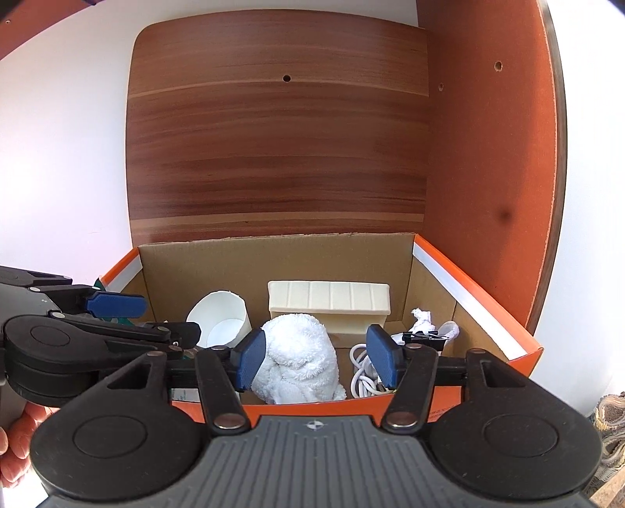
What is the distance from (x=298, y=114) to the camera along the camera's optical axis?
0.864 ft

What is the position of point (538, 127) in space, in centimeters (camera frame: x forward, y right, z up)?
(13.7, 14.6, 9.2)

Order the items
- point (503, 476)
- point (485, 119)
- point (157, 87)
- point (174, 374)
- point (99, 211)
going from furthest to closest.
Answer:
point (99, 211), point (157, 87), point (485, 119), point (174, 374), point (503, 476)

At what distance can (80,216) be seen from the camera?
273 millimetres

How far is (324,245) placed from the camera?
11.71 inches

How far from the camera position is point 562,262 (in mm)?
147

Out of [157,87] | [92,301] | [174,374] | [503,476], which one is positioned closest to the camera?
[503,476]

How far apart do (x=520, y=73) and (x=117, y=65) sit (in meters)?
0.402

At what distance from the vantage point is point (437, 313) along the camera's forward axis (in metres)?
0.253

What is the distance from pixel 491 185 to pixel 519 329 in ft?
0.380

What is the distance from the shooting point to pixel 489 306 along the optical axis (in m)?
0.181

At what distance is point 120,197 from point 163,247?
0.089 meters

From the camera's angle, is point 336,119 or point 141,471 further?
point 336,119

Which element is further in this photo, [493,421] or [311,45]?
[311,45]

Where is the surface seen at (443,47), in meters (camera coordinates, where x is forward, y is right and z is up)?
(0.220, 0.131, 0.227)

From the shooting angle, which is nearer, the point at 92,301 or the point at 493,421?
the point at 493,421

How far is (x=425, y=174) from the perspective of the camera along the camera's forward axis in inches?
11.75

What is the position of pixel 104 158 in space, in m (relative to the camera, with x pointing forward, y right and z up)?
(0.257, -0.245, 0.127)

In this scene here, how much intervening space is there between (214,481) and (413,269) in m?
0.291

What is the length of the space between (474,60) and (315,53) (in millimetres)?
157

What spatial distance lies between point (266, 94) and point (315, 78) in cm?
5.2

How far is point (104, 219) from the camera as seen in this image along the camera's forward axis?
0.279 meters

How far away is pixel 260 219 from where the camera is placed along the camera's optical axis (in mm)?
292
